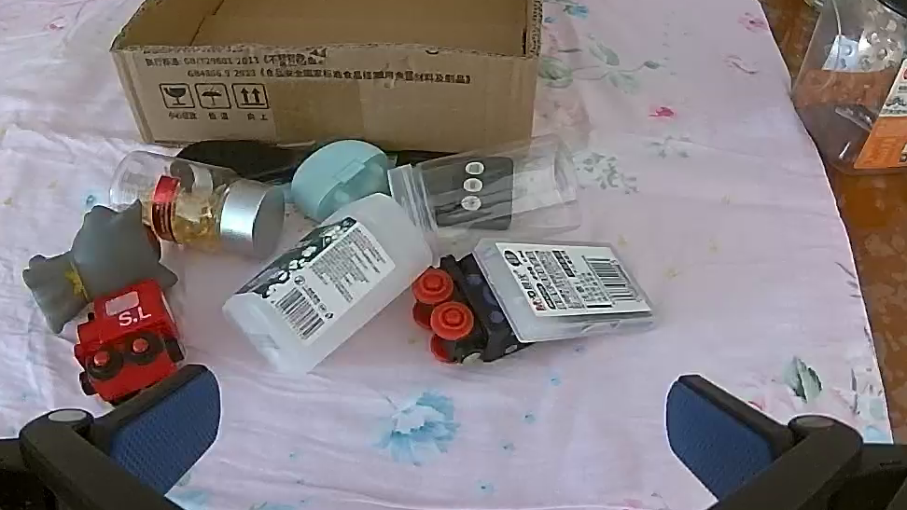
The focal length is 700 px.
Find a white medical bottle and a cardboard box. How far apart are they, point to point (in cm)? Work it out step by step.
White medical bottle: pixel (305, 306), depth: about 27.9 cm
Cardboard box: pixel (383, 20), depth: about 50.4 cm
Difference in the image plane: about 18.4 cm
Depth difference = 50.4 - 27.9 = 22.5 cm
Total distance = sqrt(difference in the image plane^2 + depth difference^2) = sqrt(18.4^2 + 22.5^2) = 29.1 cm
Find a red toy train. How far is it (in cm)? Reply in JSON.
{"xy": [129, 348], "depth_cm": 29.6}
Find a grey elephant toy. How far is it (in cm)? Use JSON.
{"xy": [113, 251], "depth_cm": 31.6}
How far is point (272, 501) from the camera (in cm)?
27.6
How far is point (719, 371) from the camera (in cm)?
32.0
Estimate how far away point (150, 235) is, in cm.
33.2
